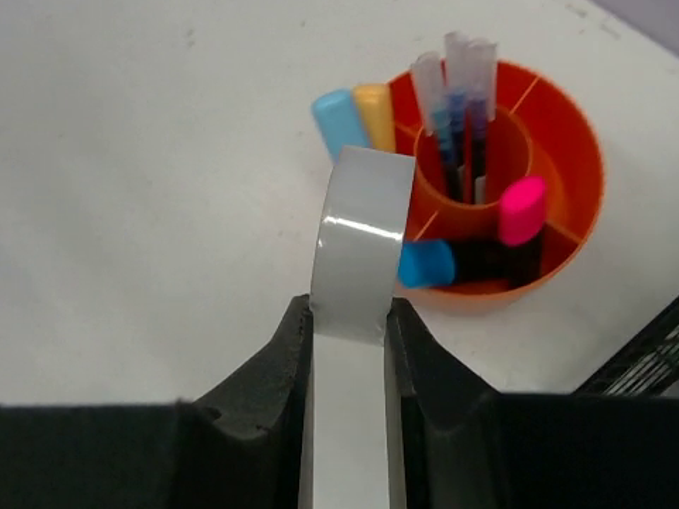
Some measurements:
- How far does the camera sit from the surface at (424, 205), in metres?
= 0.305
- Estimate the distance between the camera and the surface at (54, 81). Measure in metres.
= 0.479
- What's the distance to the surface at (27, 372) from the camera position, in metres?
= 0.419
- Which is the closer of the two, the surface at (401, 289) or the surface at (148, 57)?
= surface at (401, 289)
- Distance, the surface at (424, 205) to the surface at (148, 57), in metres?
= 0.304
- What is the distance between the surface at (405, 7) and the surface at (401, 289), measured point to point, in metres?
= 0.237
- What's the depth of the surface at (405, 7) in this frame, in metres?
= 0.449
